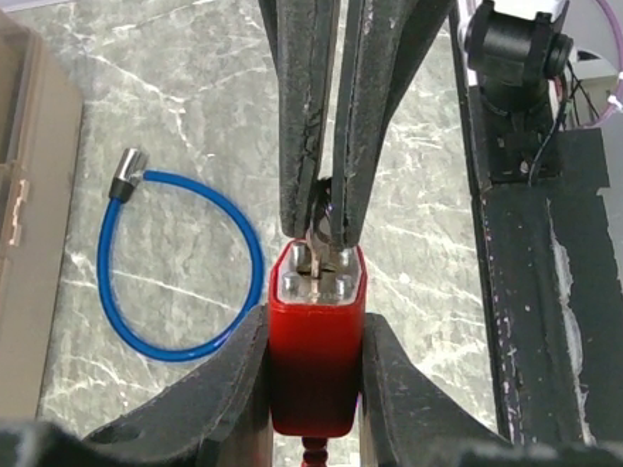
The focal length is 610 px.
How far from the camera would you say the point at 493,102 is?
24.00 inches

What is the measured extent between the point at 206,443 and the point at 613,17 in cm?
70.5

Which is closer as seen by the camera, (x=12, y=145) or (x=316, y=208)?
(x=316, y=208)

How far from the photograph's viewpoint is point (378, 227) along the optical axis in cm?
62.3

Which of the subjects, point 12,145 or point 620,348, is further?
point 12,145

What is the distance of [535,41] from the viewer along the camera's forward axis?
49.3cm

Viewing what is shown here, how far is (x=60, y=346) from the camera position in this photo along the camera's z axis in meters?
0.662

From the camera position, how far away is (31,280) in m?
0.635

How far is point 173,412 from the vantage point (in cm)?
8.4

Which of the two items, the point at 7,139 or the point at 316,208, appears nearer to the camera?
the point at 316,208

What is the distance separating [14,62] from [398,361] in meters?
0.669

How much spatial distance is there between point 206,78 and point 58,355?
35.5 cm

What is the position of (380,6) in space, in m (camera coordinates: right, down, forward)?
(0.011, -0.036, 0.097)

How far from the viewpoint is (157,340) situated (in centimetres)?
63.7

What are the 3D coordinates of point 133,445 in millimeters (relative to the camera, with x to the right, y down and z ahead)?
(-21, 25, 72)

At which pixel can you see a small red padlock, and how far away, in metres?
(319, 362), 0.115 metres

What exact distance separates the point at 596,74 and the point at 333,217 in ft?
1.983

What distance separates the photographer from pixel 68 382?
25.38 inches
